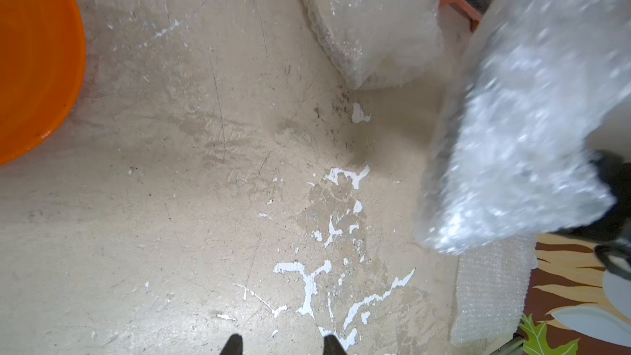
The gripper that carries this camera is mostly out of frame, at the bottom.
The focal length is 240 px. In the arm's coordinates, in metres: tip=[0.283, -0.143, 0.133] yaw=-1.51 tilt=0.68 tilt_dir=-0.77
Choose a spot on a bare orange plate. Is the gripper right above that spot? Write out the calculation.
Bare orange plate: pixel (0, 84)
Going straight down, the gripper lands at: (208, 275)
Offset right in the image ≈ -0.110 m
Offset up in the image ≈ 0.115 m
Image right, in the arm's axes = (cos(yaw), sin(yaw)) = (cos(-1.51), sin(-1.51)) = (0.061, -0.998)
Image up, in the arm's axes = (-sin(yaw), cos(yaw)) = (0.998, 0.061)
Move = offset right × image right + offset up × image up = -0.110 × (0.061, -0.998) + 0.115 × (0.998, 0.061) = (0.108, 0.117) m
Goal = tip + move = (0.283, -0.143) + (0.108, 0.117) = (0.391, -0.026) m
Length of the move = √(0.108² + 0.117²) = 0.159 m
Lined up (within 0.02 m)? 0.159 ≥ 0.02, so no
